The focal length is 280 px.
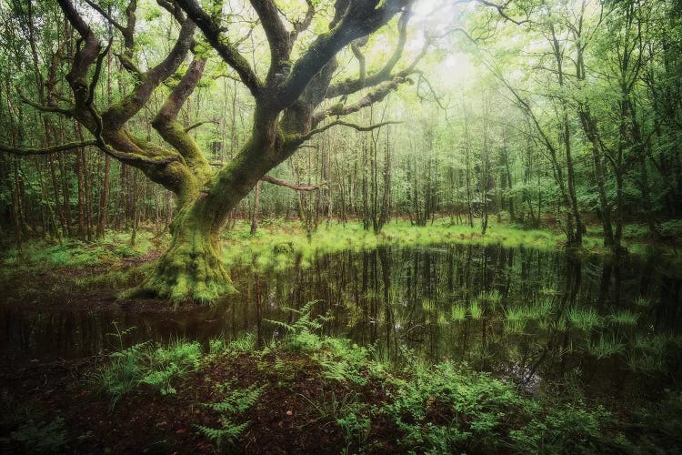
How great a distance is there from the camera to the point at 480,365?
430 cm

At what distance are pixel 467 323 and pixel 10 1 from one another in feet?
56.1

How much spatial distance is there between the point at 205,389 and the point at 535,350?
16.6ft

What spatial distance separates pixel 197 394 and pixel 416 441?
2.23 metres

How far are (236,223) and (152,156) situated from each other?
17272mm

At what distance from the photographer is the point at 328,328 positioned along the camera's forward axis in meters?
5.59

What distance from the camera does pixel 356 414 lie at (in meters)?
2.74

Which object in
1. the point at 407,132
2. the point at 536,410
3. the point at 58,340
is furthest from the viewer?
the point at 407,132

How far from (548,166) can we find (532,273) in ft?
36.9

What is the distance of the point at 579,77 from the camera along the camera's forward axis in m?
13.4

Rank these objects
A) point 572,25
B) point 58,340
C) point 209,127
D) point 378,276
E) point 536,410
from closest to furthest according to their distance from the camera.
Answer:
point 536,410 → point 58,340 → point 378,276 → point 572,25 → point 209,127

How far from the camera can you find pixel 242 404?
8.91 feet

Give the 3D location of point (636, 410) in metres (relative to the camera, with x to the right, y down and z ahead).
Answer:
(3.24, 2.01, 3.11)

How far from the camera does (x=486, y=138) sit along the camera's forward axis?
2123 centimetres

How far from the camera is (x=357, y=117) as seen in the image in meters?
21.6

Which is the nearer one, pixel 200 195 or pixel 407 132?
pixel 200 195

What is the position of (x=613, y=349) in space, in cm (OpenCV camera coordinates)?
(437, 196, 455)

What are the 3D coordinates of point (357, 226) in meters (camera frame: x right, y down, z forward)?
(1.47, -0.12, 24.77)

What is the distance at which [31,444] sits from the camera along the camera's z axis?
2.19 meters

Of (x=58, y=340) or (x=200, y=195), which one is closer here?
(x=58, y=340)

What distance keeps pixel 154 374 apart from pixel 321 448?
2.17 metres

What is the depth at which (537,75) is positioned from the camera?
16.8 metres

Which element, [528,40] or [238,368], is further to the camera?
[528,40]
